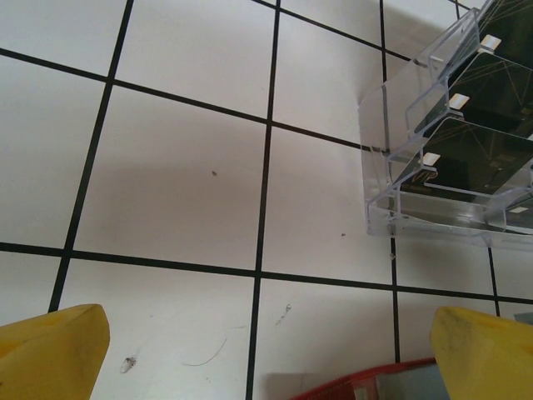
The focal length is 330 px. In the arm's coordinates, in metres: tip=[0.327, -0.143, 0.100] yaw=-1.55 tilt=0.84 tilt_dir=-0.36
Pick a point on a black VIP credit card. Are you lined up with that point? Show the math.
Black VIP credit card: at (478, 157)
Spot straight below the gripper: (201, 314)
Error right in the picture ≈ 0.155 m
Error up in the picture ≈ 0.092 m
Picture right, in the arm's axes = (cos(yaw), sin(yaw)) = (cos(-1.55), sin(-1.55)) = (0.021, -1.000)
Picture up, in the arm's axes = (-sin(yaw), cos(yaw)) = (1.000, 0.021)
Move = error right * picture right + error up * picture up = 0.155 * (0.021, -1.000) + 0.092 * (1.000, 0.021) = (0.095, -0.153) m
Goal = tip + move = (0.327, -0.143) + (0.095, -0.153) = (0.422, -0.296) m
Length of the move = sqrt(0.095^2 + (-0.153)^2) = 0.180 m
Lined up (within 0.02 m)? 0.180 >= 0.02, so no
